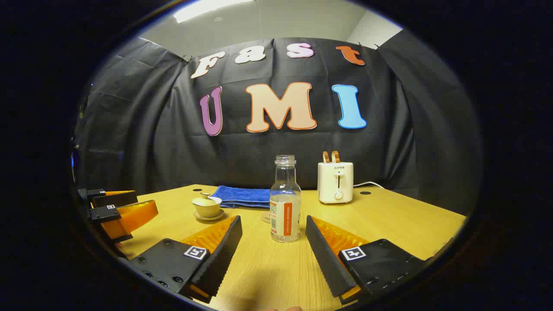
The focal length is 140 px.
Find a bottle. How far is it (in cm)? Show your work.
Location: (285, 192)
Endpoints: (269, 198), (300, 198)
Apparent size = 300 − 269 = 31 px
Physical size ≈ 5.8 cm
Depth = focal length × physical size ÷ apparent size = 140 × 5.8 ÷ 31 = 26.2 cm
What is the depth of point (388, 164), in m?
0.60
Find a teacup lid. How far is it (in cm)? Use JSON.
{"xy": [204, 201], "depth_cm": 32.8}
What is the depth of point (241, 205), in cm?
46.3
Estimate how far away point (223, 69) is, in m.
0.77
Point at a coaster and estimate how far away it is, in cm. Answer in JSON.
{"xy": [221, 212], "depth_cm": 35.8}
